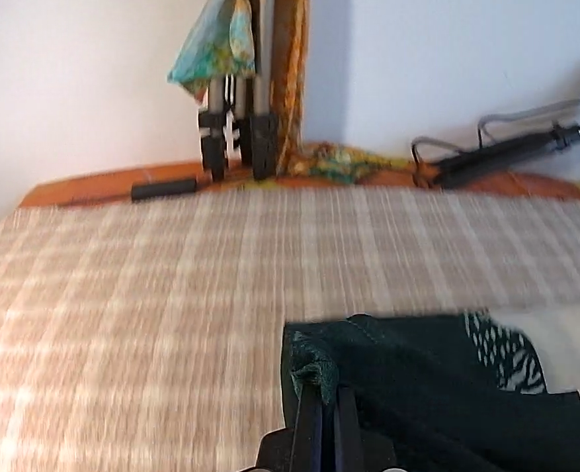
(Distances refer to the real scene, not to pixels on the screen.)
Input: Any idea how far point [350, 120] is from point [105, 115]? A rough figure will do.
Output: Measured in 3D, the distance from point [350, 120] to point [105, 115] is 0.27 m.
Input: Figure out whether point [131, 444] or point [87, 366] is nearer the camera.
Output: Looking at point [87, 366] and point [131, 444], what sits nearer the lens is point [131, 444].
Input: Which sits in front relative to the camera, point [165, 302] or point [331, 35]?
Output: Measured from the camera, the closer of point [165, 302] and point [331, 35] is point [165, 302].
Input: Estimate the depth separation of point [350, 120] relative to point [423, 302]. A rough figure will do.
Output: How much farther point [350, 120] is than point [423, 302] from the camera: 0.17 m.
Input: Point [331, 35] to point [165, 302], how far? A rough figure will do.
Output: The distance from point [331, 35] to point [165, 302] is 0.30 m.
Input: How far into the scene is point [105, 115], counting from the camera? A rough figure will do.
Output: Looking through the camera, point [105, 115] is about 0.42 m away.
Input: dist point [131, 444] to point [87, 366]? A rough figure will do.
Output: A straight line from point [131, 444] to point [87, 366] would be 0.07 m long.
